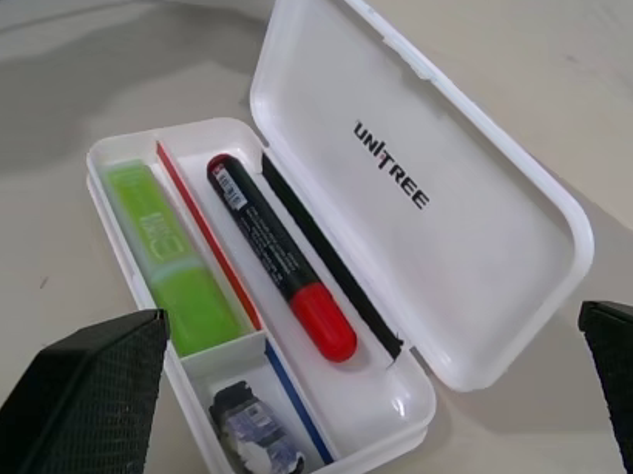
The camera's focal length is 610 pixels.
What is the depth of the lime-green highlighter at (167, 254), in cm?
26.8
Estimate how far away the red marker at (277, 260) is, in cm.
26.4
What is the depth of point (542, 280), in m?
0.198
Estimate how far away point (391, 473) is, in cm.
22.2
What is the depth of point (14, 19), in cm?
38.9
